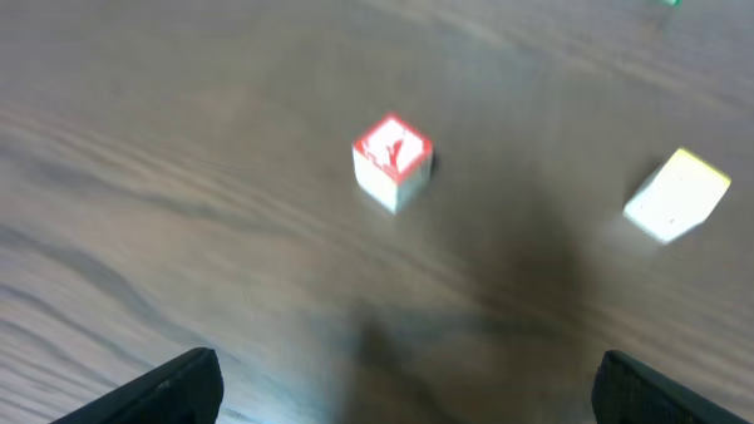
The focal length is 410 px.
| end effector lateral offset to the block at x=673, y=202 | right by 13.5 centimetres |
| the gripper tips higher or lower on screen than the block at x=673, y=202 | lower |
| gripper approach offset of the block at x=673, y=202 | 11.7 centimetres |
